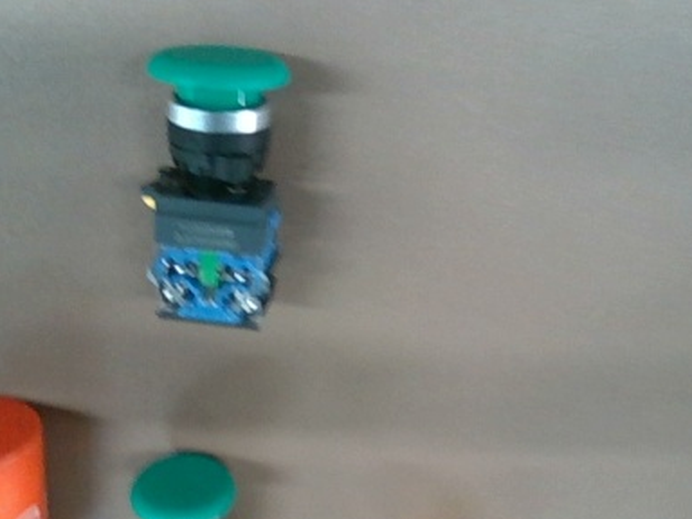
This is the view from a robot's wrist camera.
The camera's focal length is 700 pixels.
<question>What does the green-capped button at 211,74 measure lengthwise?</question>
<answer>3.6cm</answer>
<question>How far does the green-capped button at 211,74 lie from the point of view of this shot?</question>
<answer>18.7cm</answer>
